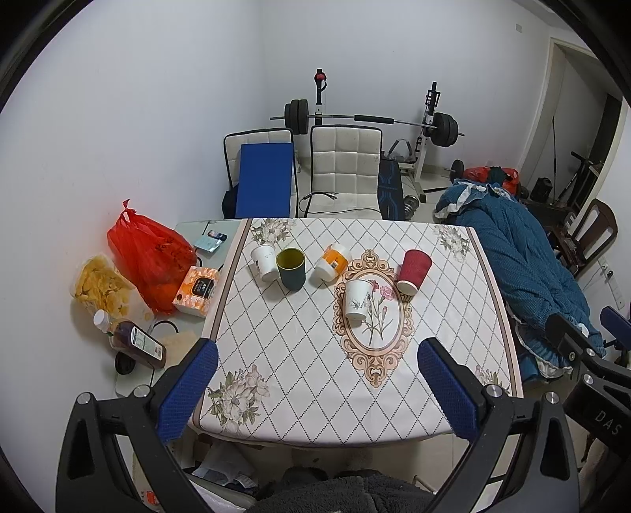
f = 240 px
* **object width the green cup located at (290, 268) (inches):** 2.7
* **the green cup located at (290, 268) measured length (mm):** 119
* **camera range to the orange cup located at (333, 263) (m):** 0.644
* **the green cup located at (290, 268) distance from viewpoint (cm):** 64.3
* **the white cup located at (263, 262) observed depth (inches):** 26.1
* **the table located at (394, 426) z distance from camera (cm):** 44.0
